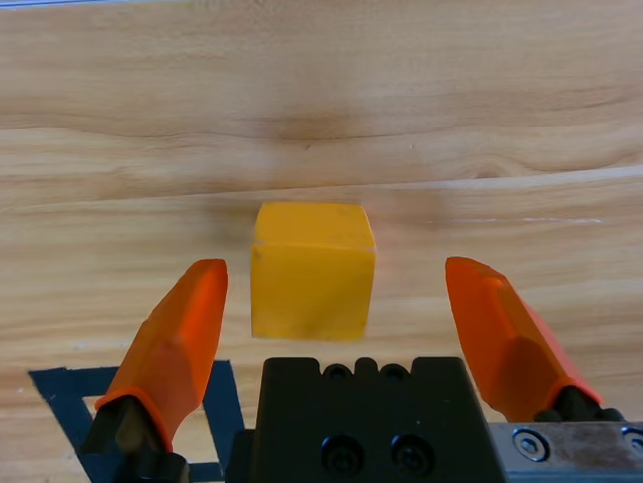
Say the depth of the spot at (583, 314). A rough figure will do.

7 inches.

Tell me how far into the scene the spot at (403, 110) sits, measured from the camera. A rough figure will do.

6 inches.

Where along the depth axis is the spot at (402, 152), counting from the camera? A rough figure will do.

6 inches.

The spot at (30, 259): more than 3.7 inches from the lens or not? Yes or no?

Yes.

